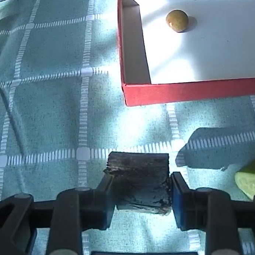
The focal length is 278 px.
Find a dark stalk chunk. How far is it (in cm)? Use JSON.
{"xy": [139, 188], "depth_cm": 14.1}
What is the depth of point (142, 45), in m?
0.326
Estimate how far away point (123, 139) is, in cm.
26.1
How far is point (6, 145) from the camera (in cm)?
26.2
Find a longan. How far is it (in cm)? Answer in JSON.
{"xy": [177, 20], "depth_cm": 32.0}
